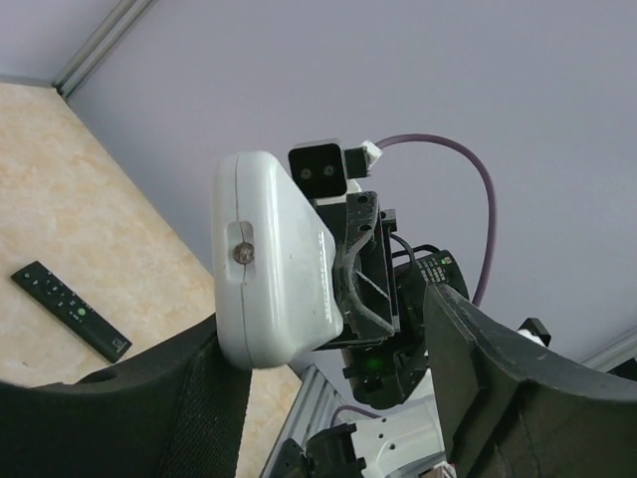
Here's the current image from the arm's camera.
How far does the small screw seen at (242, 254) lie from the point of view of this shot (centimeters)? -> 10.0 cm
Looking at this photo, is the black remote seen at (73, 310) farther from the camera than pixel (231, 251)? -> yes
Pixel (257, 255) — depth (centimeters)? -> 10.0 cm
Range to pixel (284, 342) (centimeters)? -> 9.9 cm
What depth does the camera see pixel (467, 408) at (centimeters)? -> 9.2 cm
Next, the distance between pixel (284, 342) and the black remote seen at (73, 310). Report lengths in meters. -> 0.523 m
